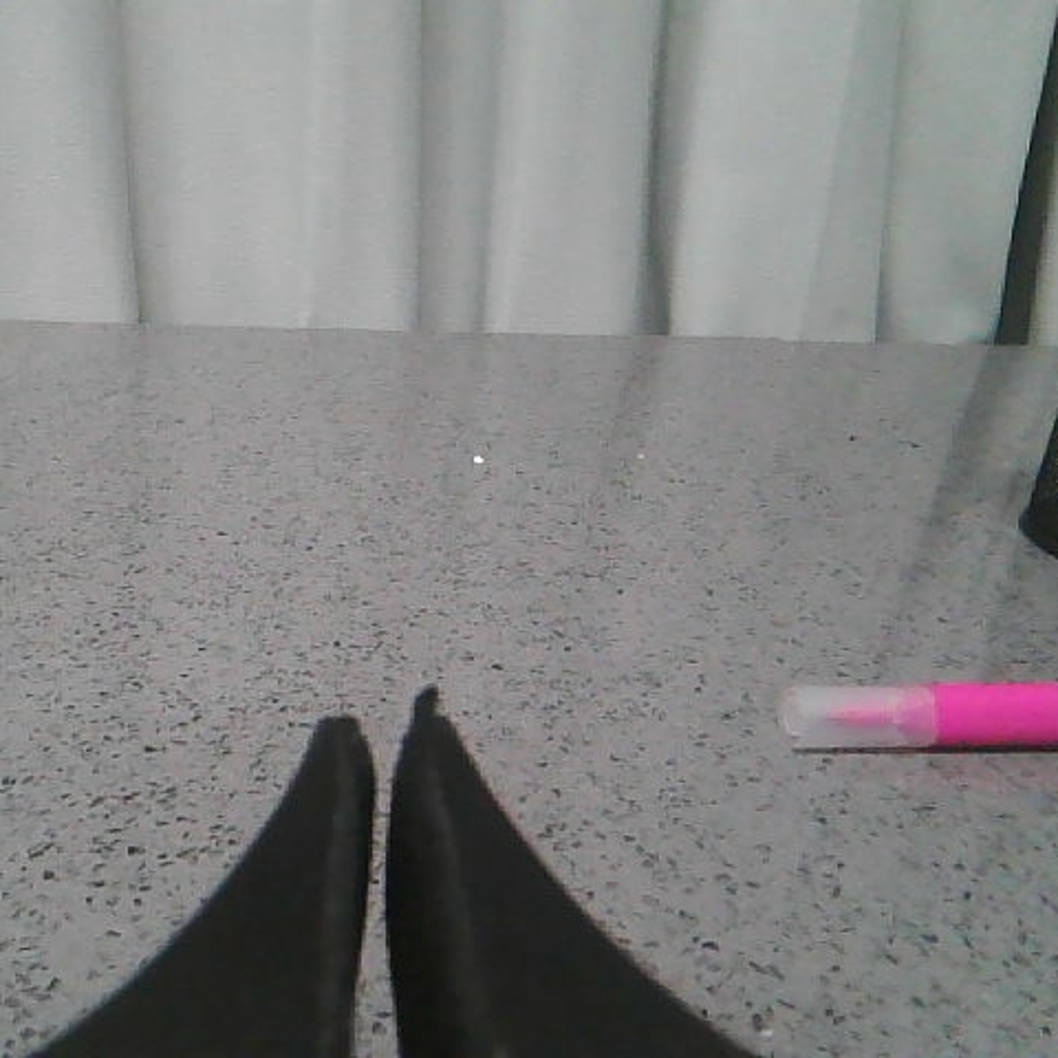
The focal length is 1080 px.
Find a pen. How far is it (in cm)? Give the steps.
Pixel: (926, 715)
Opposite edges: (935, 684), (936, 746)
Span in pixels = √((936 − 935)² + (746 − 684)²) = 62 px
True span ≈ 1.5 cm
Distance = focal length × true span ÷ span in pixels = 1080 × 1.5 ÷ 62 = 26.1 cm
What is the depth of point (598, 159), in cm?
61.1
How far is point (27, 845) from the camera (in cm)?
22.9
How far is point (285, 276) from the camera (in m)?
0.617
